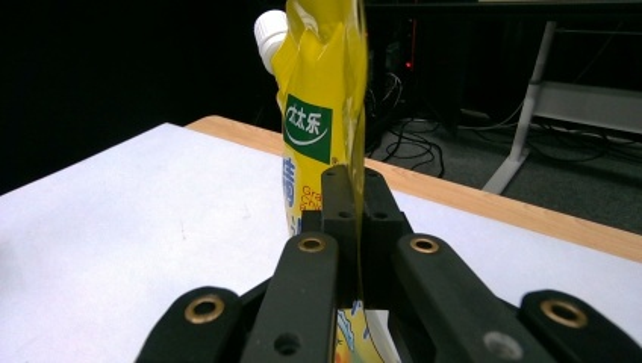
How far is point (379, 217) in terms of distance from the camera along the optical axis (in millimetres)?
85

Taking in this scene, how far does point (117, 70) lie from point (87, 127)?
0.220 meters

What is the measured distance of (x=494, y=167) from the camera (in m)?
1.523

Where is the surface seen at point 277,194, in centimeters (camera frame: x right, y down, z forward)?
(-5.2, 1.6, 40.5)

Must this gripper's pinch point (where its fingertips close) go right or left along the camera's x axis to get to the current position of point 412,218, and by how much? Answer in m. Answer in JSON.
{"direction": "right", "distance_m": 0.087}

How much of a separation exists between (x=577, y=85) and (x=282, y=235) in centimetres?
139.7

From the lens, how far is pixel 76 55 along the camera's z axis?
1.018 meters

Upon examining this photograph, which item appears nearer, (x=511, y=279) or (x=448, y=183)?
(x=511, y=279)

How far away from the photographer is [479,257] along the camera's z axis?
0.953 ft

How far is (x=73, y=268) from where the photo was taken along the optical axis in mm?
339

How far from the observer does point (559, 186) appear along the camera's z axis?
136.2cm

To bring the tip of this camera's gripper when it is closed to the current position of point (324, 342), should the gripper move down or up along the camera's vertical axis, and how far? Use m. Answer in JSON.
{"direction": "down", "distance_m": 0.017}

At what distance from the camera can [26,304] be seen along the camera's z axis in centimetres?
30.6

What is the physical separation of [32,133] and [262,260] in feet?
3.501

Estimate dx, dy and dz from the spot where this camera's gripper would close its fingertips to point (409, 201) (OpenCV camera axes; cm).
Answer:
(9.0, 1.7, 25.2)

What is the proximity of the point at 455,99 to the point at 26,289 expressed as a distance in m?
1.637

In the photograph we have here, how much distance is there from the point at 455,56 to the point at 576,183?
0.747m

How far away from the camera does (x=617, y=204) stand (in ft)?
4.077

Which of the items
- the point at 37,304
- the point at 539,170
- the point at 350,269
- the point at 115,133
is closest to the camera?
the point at 350,269

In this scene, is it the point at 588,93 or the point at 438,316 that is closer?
the point at 438,316

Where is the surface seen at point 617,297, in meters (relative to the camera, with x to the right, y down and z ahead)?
(0.224, 0.088, 0.247)

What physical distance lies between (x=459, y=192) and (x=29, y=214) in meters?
0.555

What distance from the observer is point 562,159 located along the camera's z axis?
4.946ft

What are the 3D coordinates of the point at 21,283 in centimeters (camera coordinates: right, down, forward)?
(-30.1, 10.4, 33.0)

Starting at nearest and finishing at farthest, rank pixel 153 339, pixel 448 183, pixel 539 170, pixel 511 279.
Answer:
pixel 153 339 → pixel 511 279 → pixel 448 183 → pixel 539 170

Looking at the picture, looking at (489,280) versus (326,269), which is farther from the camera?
(489,280)

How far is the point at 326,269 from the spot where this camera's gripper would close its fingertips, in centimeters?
4.9
